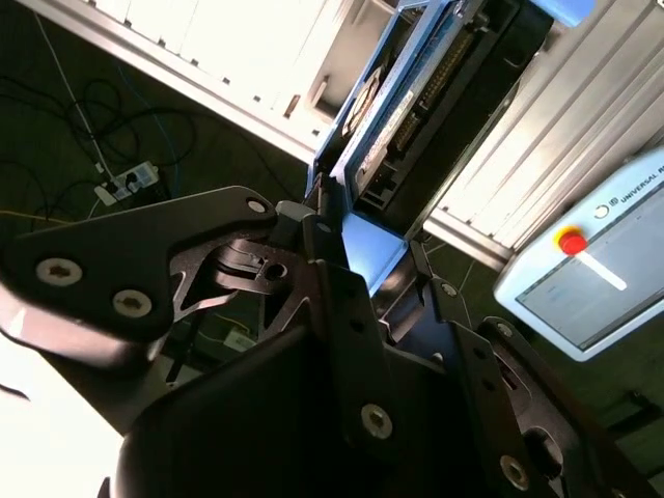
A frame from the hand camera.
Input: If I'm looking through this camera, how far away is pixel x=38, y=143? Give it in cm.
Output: 136.7 cm
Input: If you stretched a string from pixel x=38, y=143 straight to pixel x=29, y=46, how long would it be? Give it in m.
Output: 0.302 m
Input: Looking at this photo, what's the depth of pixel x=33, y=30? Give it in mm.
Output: 1212 mm
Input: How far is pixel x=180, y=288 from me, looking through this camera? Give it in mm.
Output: 92 mm
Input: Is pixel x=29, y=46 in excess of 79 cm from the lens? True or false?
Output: true
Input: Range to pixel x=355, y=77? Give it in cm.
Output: 46.4 cm
